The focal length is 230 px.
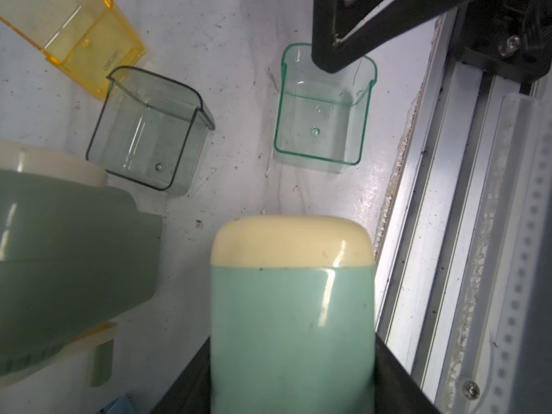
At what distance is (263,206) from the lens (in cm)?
15.2

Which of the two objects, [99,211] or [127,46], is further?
[127,46]

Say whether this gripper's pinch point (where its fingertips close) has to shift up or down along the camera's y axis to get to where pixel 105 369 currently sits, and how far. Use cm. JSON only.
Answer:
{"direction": "down", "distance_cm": 2.5}

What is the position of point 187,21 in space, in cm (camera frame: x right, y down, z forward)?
(-6.0, -12.0, 16.3)

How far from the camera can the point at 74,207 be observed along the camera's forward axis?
3.31 inches

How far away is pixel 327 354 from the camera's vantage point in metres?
0.063

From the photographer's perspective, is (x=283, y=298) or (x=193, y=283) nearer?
(x=283, y=298)

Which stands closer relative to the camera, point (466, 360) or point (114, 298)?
point (114, 298)

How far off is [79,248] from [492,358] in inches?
9.06

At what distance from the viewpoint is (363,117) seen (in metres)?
0.159

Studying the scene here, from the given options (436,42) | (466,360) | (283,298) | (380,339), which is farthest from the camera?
(436,42)

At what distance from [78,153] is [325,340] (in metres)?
0.179

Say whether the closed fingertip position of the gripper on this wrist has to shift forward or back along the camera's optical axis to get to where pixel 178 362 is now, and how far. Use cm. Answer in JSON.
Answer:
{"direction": "forward", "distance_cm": 4.7}

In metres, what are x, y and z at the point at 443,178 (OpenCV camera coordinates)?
(0.116, -0.019, 0.157)

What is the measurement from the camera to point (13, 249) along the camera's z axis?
7.2 cm

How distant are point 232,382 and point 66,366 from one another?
139 millimetres

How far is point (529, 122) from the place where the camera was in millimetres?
159

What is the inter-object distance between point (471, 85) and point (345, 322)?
194mm

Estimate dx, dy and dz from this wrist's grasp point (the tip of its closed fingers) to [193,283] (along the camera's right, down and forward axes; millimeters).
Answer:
(-55, -6, 52)

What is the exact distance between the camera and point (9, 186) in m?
0.073

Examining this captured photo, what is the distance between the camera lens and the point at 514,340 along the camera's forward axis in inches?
5.70

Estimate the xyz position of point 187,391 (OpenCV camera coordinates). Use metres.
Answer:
(-0.025, 0.048, 0.066)

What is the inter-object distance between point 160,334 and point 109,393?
0.041 m

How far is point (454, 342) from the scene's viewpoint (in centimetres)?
14.5

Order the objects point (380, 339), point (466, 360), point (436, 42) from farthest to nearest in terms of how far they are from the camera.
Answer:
point (436, 42)
point (466, 360)
point (380, 339)

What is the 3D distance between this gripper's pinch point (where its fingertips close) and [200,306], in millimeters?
72

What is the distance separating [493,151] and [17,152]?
9.80 inches
